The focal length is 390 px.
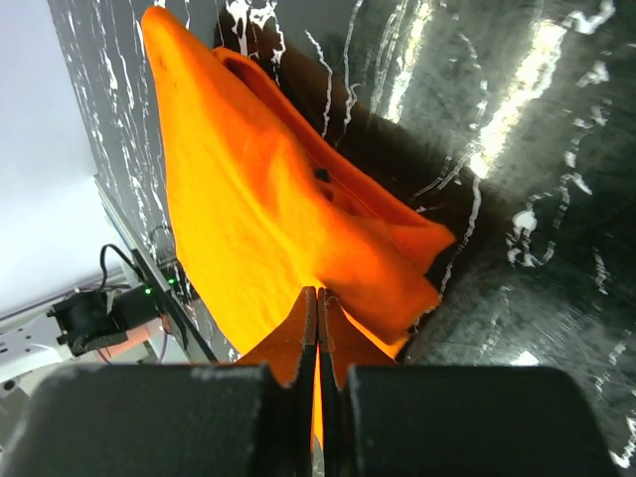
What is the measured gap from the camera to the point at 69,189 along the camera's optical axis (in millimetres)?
766

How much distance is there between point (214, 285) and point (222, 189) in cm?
9.8

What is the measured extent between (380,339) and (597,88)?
90mm

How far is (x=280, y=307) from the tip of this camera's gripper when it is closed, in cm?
6.9

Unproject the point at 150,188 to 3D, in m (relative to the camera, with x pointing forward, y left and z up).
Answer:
(0.453, 0.201, 0.064)

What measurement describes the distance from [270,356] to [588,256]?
8.9 cm

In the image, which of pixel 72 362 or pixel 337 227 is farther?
pixel 72 362

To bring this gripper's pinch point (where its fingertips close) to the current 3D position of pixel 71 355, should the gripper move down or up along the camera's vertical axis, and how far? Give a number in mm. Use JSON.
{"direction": "down", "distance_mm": 145}

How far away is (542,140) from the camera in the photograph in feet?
0.341

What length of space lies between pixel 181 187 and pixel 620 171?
9.37 inches

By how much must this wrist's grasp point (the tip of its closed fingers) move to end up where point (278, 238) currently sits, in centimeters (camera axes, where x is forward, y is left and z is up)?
(0.1, 1.5, 2.1)

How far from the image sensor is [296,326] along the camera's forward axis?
3.99 inches

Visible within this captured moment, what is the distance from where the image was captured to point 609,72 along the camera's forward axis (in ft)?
0.287

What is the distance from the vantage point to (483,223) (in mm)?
127

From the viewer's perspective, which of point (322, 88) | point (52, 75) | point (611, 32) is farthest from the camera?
point (52, 75)

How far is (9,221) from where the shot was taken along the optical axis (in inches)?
28.96

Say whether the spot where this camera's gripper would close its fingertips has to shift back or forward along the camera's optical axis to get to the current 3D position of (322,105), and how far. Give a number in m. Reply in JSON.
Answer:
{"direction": "forward", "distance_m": 0.019}

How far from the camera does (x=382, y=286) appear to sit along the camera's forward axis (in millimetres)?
119

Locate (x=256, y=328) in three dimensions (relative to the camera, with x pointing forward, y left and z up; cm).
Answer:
(25.0, 4.2, -5.5)

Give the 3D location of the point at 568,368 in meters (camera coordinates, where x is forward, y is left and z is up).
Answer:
(0.122, -0.079, -0.040)

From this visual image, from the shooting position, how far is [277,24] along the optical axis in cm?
17.1

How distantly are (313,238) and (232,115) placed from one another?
7.1cm

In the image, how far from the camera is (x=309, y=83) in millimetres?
169

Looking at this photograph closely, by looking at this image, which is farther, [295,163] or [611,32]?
[295,163]

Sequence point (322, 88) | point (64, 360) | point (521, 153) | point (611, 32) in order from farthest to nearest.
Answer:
point (64, 360), point (322, 88), point (521, 153), point (611, 32)

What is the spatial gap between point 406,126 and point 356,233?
0.044m
